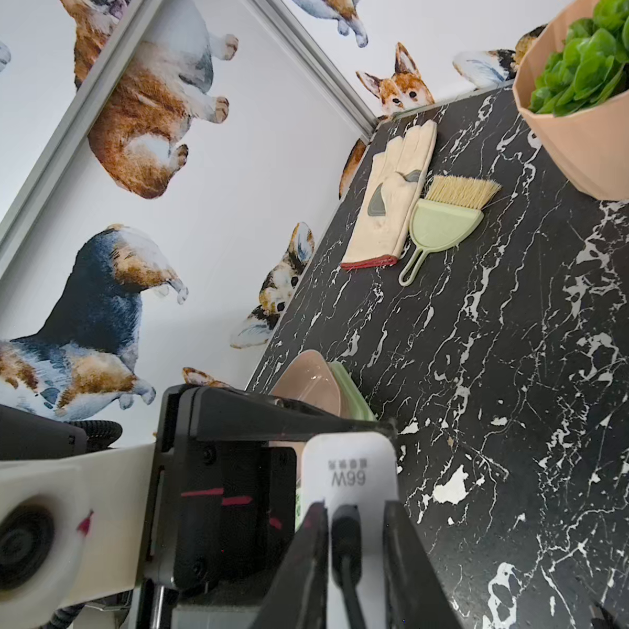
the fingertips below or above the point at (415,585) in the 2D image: Above
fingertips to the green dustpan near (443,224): 433 mm
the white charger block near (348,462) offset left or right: Left by 3 mm
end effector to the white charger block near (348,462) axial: 9 mm
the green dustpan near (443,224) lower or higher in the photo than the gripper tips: Higher
